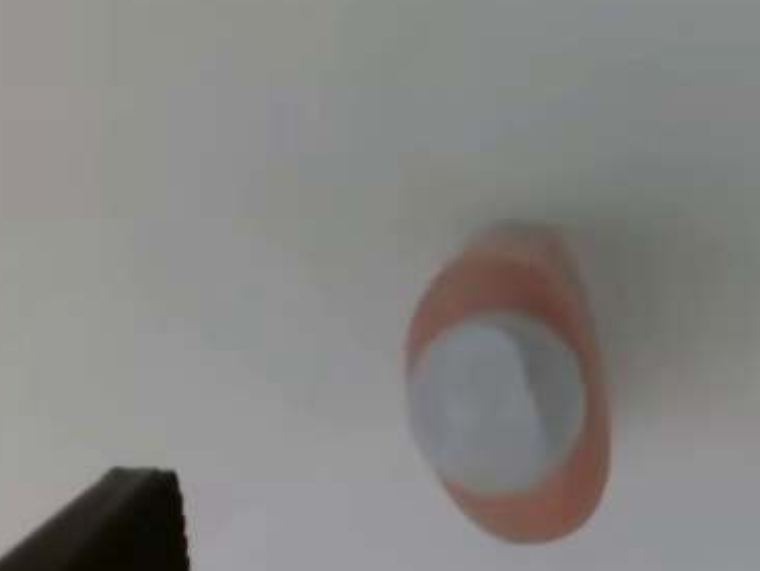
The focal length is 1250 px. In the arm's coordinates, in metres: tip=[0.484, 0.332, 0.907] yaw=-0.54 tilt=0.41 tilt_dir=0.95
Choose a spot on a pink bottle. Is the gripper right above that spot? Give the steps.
Pink bottle: at (503, 370)
Where the gripper would land: (546, 391)
Error right in the image ≈ -0.007 m
Error up in the image ≈ 0.003 m
Image right, in the arm's axes = (cos(yaw), sin(yaw)) = (cos(-0.54), sin(-0.54)) = (0.858, -0.514)
Image up, in the arm's axes = (-sin(yaw), cos(yaw)) = (0.514, 0.858)
Move = error right × image right + error up × image up = -0.007 × (0.858, -0.514) + 0.003 × (0.514, 0.858) = (-0.004, 0.006) m
Goal = tip + move = (0.484, 0.332) + (-0.004, 0.006) = (0.480, 0.338) m
Length of the move = √((-0.004)² + 0.006²) = 0.007 m
Lined up (within 0.02 m)? 0.007 < 0.02, so yes
